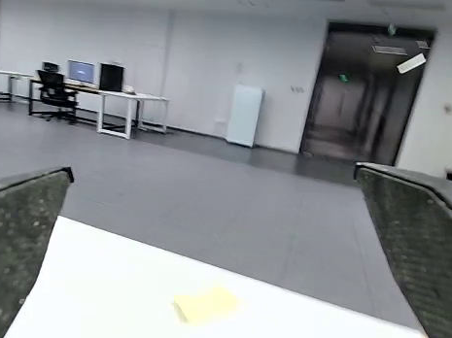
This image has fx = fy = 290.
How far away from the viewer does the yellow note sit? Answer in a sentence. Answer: It's roughly 16.5 inches from the lens.
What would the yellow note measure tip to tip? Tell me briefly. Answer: 3.6 inches or so.
